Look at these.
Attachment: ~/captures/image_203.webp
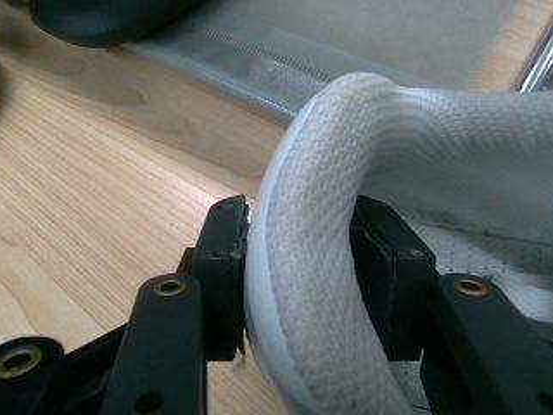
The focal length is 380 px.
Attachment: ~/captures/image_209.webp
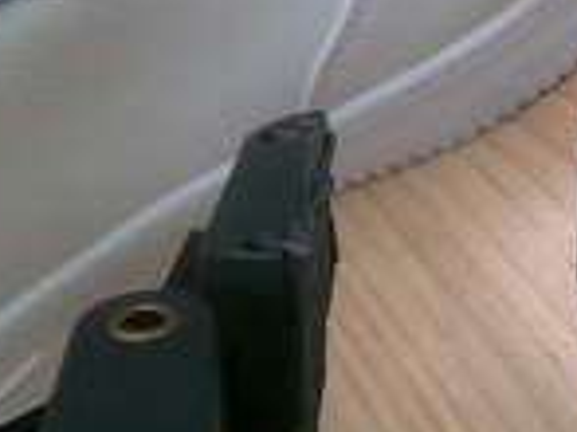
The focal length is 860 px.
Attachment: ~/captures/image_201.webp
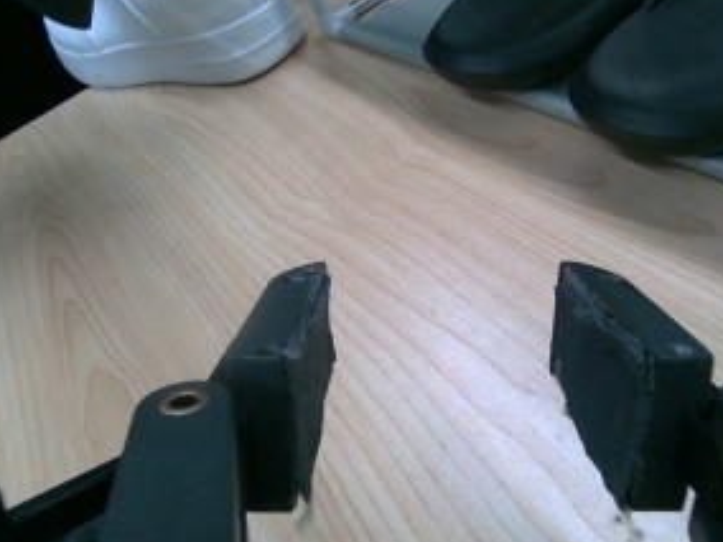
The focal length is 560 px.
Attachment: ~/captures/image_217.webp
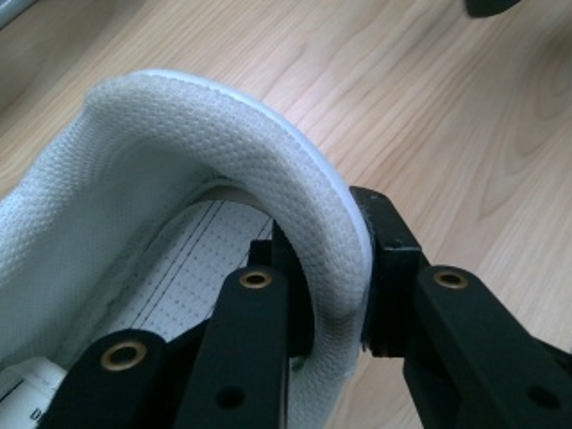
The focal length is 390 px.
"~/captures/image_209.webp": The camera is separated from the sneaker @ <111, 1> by 13.4 cm.
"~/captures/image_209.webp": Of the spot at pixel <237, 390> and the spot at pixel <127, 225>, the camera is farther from the spot at pixel <127, 225>.
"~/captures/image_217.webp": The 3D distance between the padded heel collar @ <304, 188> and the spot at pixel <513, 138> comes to 18.9 cm.
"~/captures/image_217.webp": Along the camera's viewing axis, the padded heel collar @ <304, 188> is 7.4 cm out.
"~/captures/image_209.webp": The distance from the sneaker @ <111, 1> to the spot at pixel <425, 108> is 6.8 cm.
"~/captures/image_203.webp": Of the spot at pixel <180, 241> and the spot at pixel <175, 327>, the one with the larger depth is the spot at pixel <180, 241>.
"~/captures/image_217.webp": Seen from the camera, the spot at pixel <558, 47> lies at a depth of 23.6 cm.
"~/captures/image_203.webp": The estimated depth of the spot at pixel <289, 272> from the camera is 6.5 cm.
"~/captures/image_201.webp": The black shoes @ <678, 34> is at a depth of 22.4 cm.
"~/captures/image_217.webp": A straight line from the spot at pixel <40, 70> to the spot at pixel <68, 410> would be 19.0 cm long.
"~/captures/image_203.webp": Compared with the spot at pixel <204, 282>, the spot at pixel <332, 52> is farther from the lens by 10.7 cm.
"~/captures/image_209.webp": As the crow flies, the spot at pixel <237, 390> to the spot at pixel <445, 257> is 10.4 cm.
